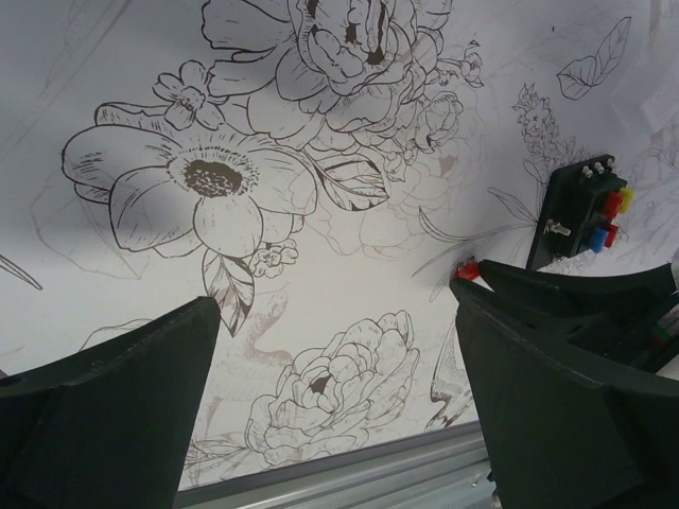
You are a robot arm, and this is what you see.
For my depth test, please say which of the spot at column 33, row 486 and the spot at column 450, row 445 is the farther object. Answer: The spot at column 450, row 445, by depth.
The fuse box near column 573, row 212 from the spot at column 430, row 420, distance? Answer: Approximately 21.3 centimeters.
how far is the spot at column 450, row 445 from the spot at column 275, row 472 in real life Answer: I get 21.7 centimeters.
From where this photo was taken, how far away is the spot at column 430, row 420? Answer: 37.2 centimeters or so.
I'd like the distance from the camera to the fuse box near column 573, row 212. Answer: Depth: 30.7 centimeters.
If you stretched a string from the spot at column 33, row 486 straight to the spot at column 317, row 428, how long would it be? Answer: Straight line: 23.6 centimeters.
